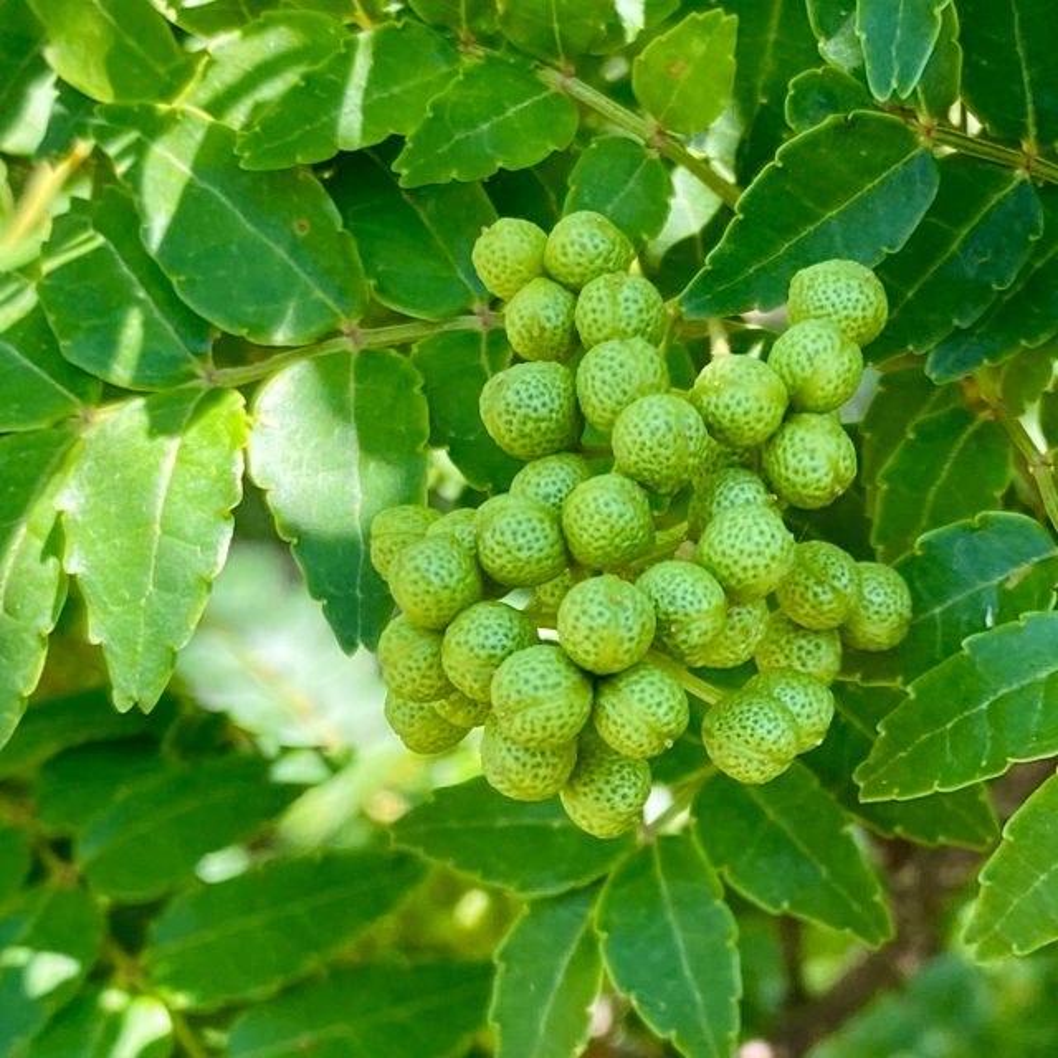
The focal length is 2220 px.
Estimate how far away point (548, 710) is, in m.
0.105
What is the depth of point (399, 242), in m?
0.135
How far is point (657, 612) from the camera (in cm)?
10.8
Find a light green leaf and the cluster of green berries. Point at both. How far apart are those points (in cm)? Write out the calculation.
Light green leaf: at (156, 526), depth ≈ 12.8 cm
Cluster of green berries: at (614, 549), depth ≈ 10.9 cm
Gap in the image plane ≈ 2.6 cm
Depth gap = 12.8 - 10.9 = 1.9 cm
Straight-line distance = sqrt(gap in the image plane^2 + depth gap^2) = sqrt(2.6^2 + 1.9^2) = 3.2 cm
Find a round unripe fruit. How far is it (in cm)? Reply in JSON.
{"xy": [605, 789], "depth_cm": 11.1}
